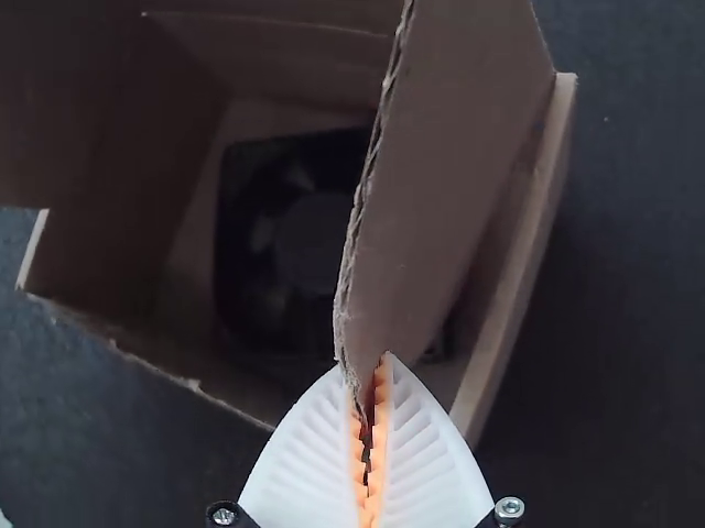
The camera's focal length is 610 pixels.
### What's the depth of the cooling fan at (289, 259) in this frame (inches)? Reply in plain English.
The distance between the lens and the cooling fan at (289, 259) is 10.6 inches.

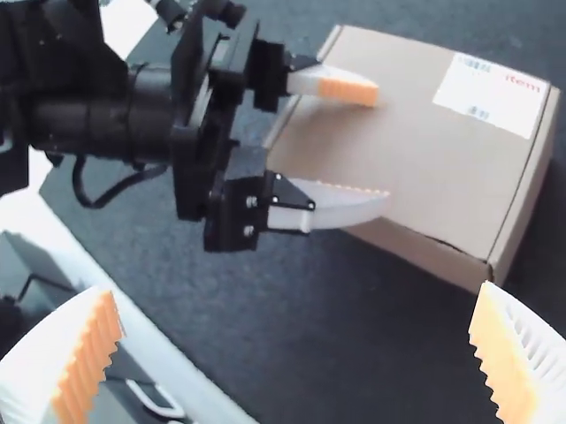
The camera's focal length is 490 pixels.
### What's the depth of the box at (442, 168) in this frame (inches)? Reply in plain English.
The distance between the lens and the box at (442, 168) is 10.6 inches.

